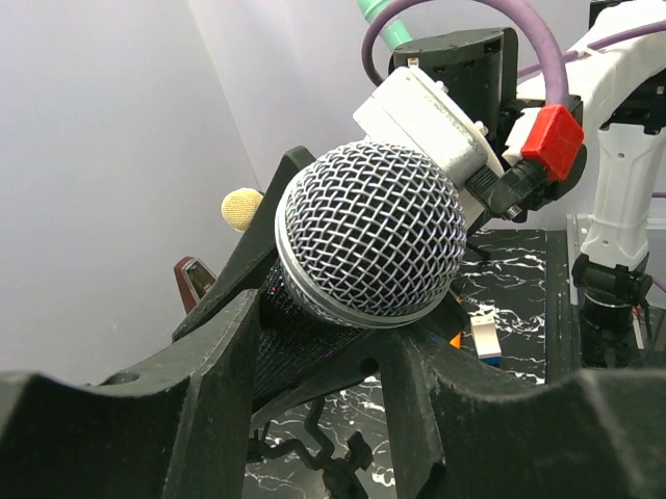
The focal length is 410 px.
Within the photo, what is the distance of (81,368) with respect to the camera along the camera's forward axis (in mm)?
709

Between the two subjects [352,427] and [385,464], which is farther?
[352,427]

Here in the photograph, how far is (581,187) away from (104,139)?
0.919m

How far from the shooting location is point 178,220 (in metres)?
0.894

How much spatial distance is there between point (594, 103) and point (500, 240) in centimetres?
57.7

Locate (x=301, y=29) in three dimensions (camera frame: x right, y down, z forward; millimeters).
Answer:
(-48, -450, 815)

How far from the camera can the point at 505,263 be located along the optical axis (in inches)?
31.36

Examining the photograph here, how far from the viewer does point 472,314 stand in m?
0.716

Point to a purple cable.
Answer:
[368, 47]

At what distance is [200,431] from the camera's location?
7.4cm

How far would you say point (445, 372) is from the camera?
77mm

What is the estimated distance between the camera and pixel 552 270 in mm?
750

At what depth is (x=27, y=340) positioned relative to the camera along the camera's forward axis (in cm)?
63.5

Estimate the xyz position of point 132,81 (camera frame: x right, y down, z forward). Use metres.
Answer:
(-0.369, -0.328, 0.773)

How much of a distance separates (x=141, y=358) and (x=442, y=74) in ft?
2.655

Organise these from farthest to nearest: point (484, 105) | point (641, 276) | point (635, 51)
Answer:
point (641, 276) > point (635, 51) > point (484, 105)

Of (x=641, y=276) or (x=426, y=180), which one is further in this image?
(x=641, y=276)

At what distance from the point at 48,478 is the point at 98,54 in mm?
856

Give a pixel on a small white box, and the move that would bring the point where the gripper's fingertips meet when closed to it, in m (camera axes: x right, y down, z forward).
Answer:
[486,338], offset (0.239, 0.108, 0.448)
